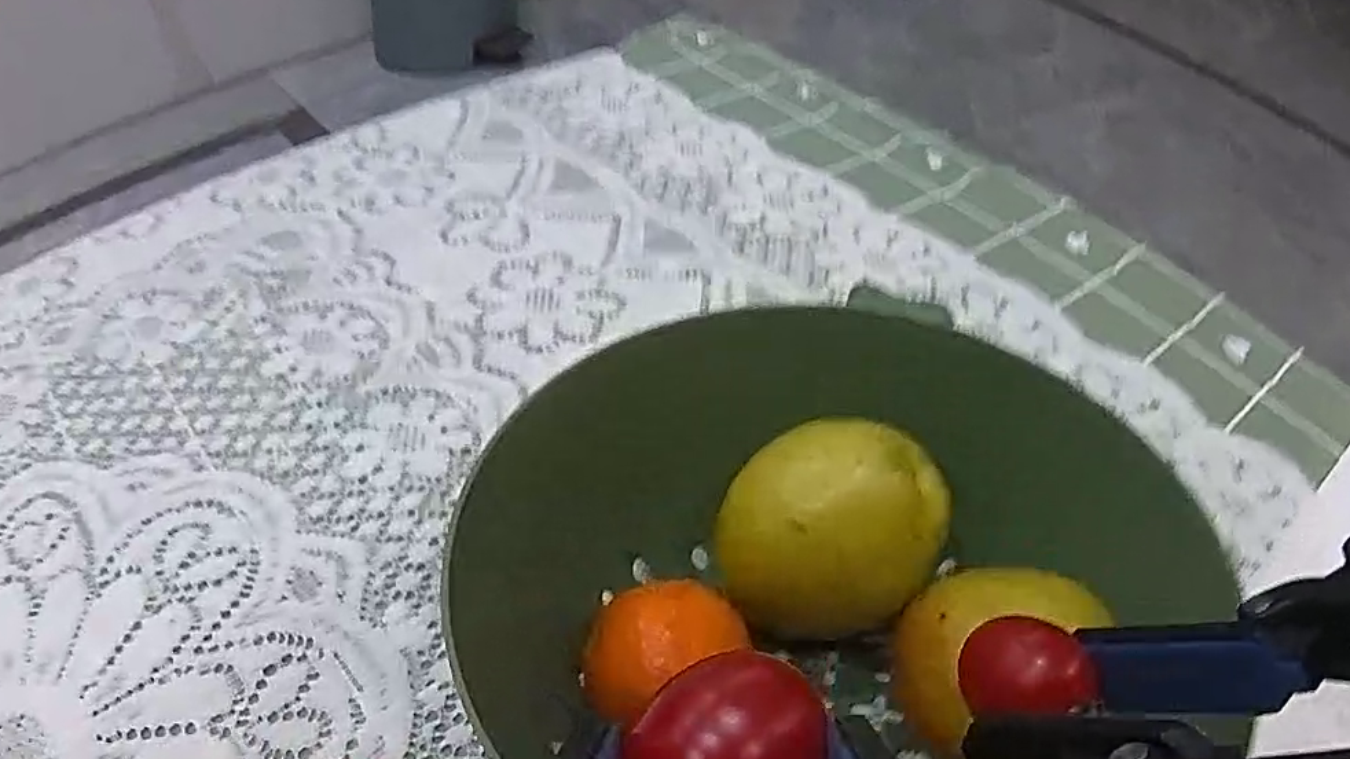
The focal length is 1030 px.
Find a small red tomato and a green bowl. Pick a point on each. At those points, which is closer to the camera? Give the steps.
Small red tomato: pixel (1020, 663), depth ~ 18.7 cm
Green bowl: pixel (601, 483), depth ~ 28.3 cm
Compare the depths: 18.7 < 28.3
Closer to the camera: small red tomato
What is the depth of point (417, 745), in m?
0.282
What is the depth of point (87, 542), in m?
0.317
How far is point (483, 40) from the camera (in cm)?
151.6
